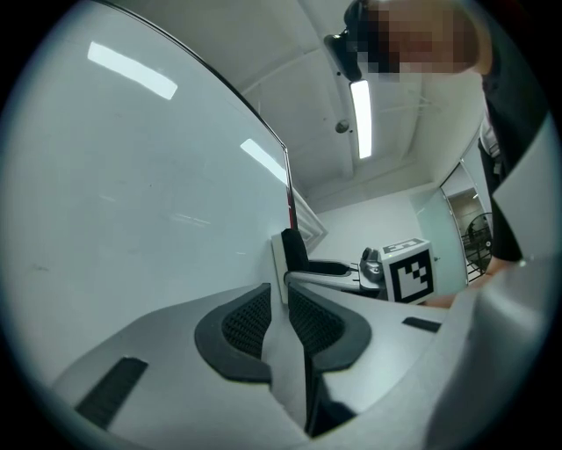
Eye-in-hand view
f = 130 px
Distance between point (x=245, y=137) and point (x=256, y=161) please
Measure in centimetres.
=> 5.8 centimeters
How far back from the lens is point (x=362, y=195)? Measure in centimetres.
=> 285.9 centimeters
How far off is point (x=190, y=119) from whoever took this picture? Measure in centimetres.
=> 13.4 centimeters
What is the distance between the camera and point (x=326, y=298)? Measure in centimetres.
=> 7.6 centimeters
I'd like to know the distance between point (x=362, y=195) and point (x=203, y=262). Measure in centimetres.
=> 347.1 centimeters
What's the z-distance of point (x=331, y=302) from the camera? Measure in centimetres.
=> 7.0 centimeters
